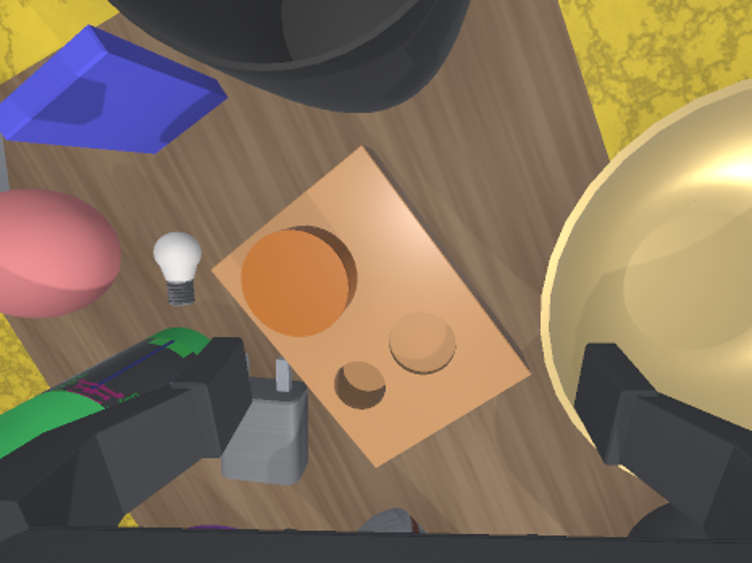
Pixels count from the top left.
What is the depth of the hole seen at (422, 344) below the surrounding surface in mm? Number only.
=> 3
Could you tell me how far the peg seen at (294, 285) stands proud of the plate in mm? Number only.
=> 16
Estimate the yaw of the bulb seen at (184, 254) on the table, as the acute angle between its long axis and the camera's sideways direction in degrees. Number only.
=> 88
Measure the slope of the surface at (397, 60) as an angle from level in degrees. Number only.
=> 89
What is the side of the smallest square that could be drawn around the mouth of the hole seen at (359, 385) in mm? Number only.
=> 24
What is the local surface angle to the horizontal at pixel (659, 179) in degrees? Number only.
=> 41
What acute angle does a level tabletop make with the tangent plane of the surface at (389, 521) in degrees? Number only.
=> 89
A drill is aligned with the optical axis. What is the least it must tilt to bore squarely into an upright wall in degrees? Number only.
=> 73
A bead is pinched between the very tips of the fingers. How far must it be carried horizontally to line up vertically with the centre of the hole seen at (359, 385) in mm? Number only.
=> 48
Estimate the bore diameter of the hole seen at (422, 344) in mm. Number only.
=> 29
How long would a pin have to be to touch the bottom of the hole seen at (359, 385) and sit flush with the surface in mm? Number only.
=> 17
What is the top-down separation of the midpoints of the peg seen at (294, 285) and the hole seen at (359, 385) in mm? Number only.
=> 55
